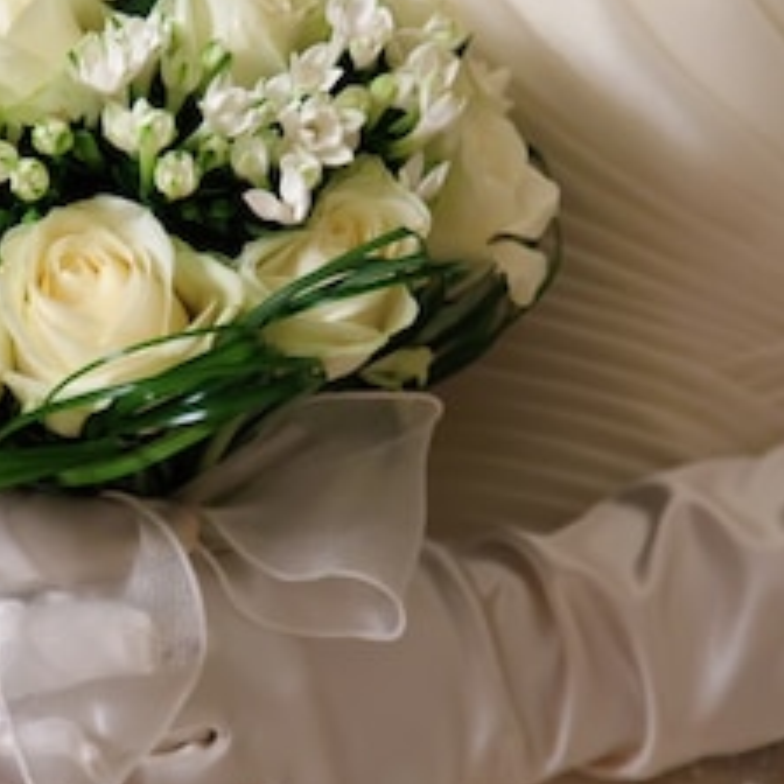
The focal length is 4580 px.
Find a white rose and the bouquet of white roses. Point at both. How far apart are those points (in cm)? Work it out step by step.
White rose: pixel (103, 299), depth ≈ 108.5 cm
Bouquet of white roses: pixel (78, 197), depth ≈ 112.1 cm
Gap in the image plane ≈ 2.6 cm
Depth gap = 112.1 − 108.5 = 3.6 cm
Distance = √(gap in the image plane² + depth gap²) = √(2.6² + 3.6²) = 4.4 cm
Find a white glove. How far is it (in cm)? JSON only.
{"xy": [628, 631], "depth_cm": 121.0}
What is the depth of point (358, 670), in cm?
118.5
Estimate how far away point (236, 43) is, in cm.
111.8
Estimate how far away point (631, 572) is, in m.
1.214
